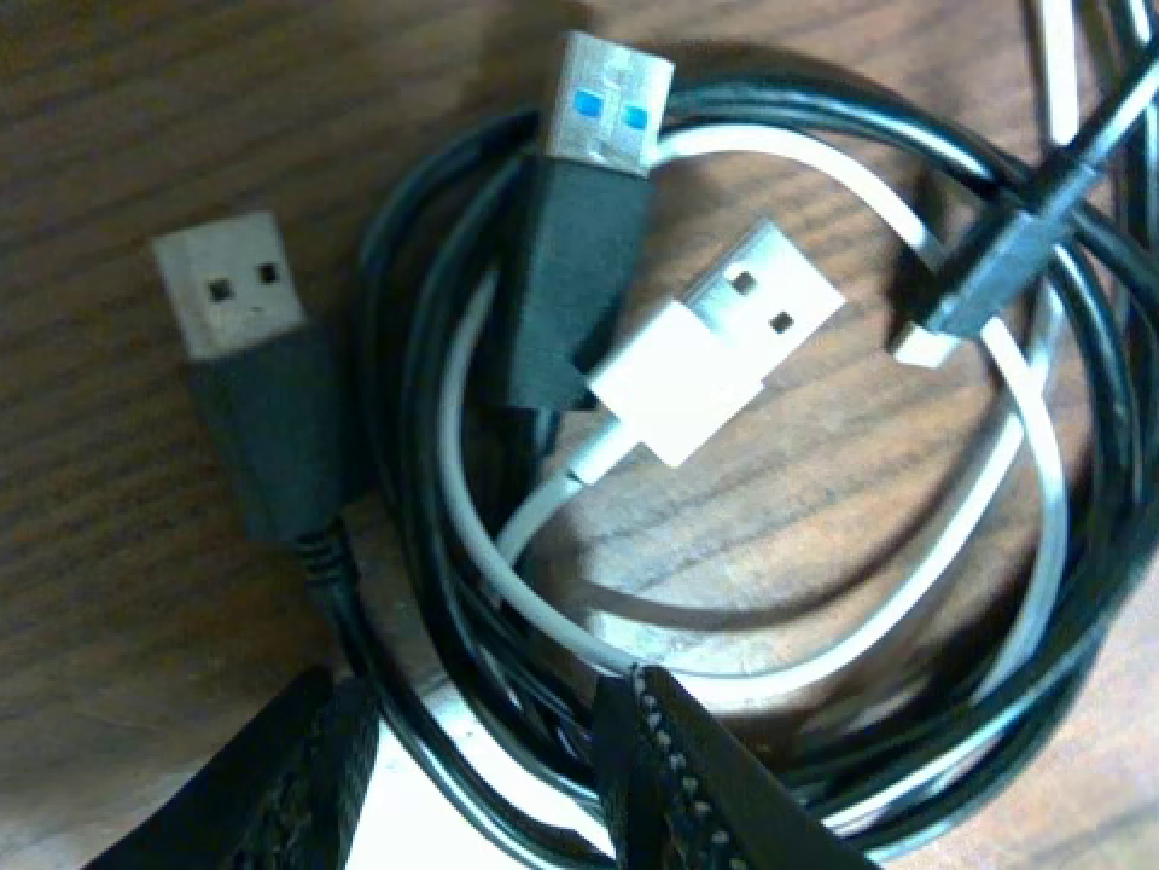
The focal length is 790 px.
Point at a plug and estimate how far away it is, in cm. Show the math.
Position in the image: (684, 373)
Edges: (625, 428), (807, 258)
Span in pixels = √((807 - 625)² + (428 - 258)²) = 249 px
Actual span ≈ 2.9 cm
Depth = focal length × actual span / span in pixels = 790 × 2.9 / 249 = 9.2 cm
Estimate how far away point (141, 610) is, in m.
0.092
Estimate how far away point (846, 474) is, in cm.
11.2
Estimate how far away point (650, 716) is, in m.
0.082
